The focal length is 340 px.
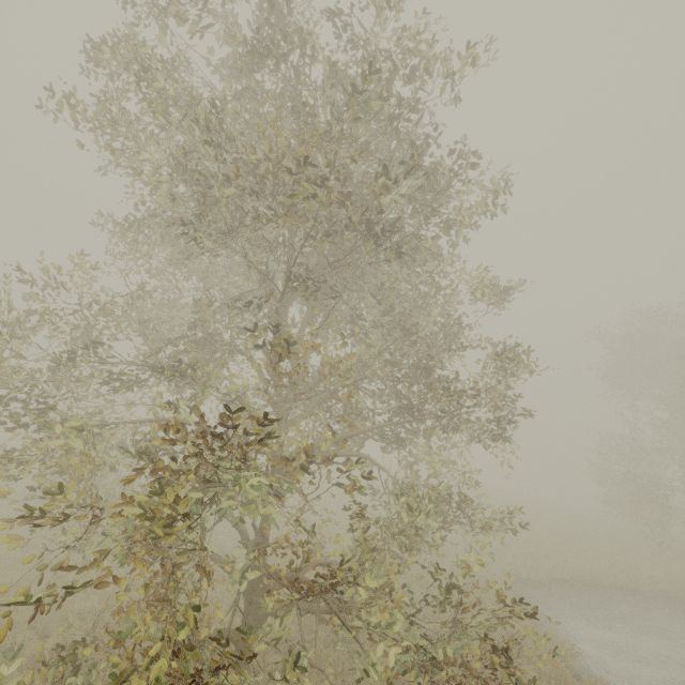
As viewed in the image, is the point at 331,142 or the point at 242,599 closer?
the point at 331,142

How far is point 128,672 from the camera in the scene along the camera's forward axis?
10.3 ft

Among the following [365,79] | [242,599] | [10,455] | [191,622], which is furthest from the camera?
[242,599]

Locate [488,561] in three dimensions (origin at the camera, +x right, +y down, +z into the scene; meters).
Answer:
(7.72, 11.56, 18.09)

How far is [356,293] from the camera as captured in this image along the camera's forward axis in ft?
26.8

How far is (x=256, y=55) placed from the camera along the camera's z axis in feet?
18.9

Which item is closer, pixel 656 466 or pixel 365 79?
pixel 365 79

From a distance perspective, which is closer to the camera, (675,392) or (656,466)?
(675,392)

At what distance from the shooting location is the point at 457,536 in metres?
21.3

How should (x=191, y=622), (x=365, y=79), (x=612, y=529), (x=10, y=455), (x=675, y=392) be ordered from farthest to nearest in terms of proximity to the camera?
(x=612, y=529) > (x=675, y=392) > (x=10, y=455) > (x=365, y=79) > (x=191, y=622)

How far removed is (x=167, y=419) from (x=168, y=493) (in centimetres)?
414

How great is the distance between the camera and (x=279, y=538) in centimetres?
496

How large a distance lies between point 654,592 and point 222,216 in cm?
2593

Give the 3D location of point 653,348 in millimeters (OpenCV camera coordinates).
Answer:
(22951, 435, 25281)

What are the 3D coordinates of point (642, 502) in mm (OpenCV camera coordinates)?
(18901, 10074, 21562)

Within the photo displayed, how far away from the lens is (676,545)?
25.7 metres

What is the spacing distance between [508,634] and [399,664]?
36.8 ft

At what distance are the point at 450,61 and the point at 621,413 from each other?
102ft

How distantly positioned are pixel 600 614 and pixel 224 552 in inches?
645

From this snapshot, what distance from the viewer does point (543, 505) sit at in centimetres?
3331

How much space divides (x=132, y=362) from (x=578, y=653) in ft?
51.3

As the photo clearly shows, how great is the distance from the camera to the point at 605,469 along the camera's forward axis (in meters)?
26.0

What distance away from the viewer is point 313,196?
15.3 feet
